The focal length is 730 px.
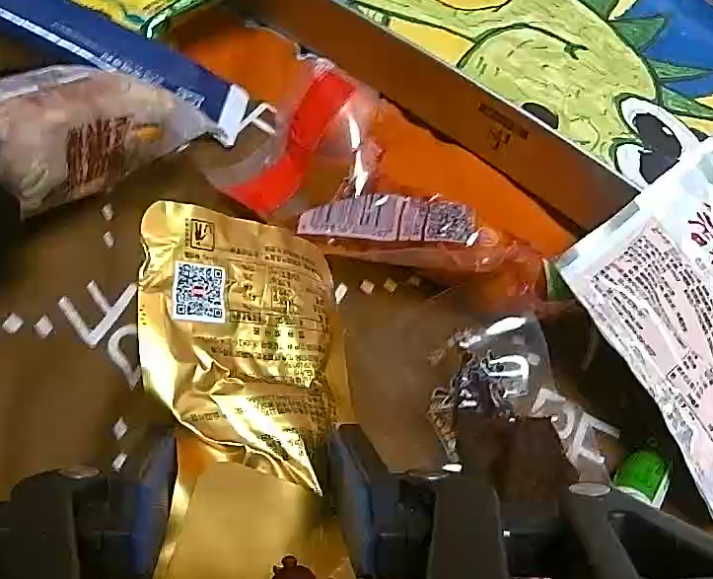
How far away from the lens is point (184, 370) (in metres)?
0.142

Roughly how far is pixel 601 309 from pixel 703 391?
4.9cm

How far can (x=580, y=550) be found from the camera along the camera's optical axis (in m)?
0.081

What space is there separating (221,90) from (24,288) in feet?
0.389

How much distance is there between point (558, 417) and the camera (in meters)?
0.221

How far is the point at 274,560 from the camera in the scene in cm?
12.6

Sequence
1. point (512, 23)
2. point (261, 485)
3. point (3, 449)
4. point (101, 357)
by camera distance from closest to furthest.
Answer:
point (261, 485) < point (3, 449) < point (101, 357) < point (512, 23)

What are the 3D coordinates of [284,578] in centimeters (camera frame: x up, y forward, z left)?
(-5.2, 12.5, 1.2)

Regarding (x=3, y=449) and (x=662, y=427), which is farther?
(x=662, y=427)

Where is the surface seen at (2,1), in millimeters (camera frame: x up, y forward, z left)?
(104, 228, 125)

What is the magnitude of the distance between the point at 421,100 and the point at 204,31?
0.103 metres

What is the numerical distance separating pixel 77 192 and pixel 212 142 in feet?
0.229

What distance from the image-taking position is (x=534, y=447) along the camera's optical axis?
191 mm

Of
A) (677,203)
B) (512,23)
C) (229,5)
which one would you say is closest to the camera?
(677,203)

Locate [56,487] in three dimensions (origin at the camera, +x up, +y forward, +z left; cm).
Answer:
(-2.6, 8.9, 3.9)

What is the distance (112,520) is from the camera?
0.093 meters

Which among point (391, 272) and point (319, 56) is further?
point (319, 56)

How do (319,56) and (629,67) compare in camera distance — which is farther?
(629,67)

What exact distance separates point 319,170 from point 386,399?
0.085 meters

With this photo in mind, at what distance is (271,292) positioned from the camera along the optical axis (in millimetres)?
158

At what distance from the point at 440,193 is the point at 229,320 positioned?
161 mm

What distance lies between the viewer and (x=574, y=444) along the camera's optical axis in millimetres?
219

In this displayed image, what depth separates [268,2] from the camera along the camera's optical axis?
329 mm
